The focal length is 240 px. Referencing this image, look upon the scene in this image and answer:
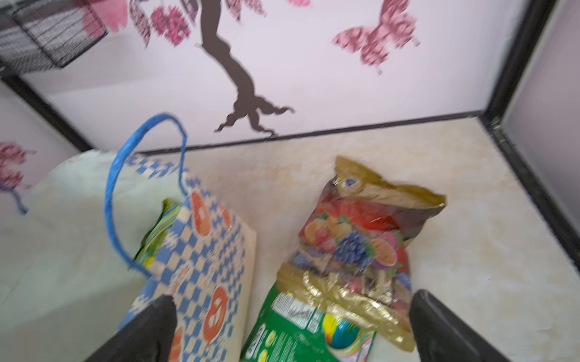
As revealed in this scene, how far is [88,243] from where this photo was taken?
382 mm

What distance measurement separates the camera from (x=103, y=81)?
25.70 inches

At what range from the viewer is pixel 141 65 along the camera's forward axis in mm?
610

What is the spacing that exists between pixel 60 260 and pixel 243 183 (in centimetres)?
35.0

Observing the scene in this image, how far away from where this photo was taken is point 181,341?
0.224 meters

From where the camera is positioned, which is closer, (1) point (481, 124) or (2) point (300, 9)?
(2) point (300, 9)

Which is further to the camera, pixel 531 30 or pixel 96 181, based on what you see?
pixel 531 30

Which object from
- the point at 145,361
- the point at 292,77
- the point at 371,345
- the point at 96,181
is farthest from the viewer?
the point at 292,77

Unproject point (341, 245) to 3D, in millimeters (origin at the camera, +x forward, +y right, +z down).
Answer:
(387, 81, 94)

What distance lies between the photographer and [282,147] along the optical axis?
0.663m

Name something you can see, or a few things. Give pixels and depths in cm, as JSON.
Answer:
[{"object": "green packet", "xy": [304, 347], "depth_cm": 34.6}, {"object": "gold fruit-print packet", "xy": [361, 238], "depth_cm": 37.2}]

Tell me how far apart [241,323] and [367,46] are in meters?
0.557

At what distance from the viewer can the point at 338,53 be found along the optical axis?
0.548 meters

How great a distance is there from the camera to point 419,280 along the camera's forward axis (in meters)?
0.392

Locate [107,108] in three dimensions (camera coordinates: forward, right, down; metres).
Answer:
(0.718, -0.541, -0.201)

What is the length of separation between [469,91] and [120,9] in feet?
2.700

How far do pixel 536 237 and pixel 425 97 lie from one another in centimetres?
35.8

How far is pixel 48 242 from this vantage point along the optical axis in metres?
0.332
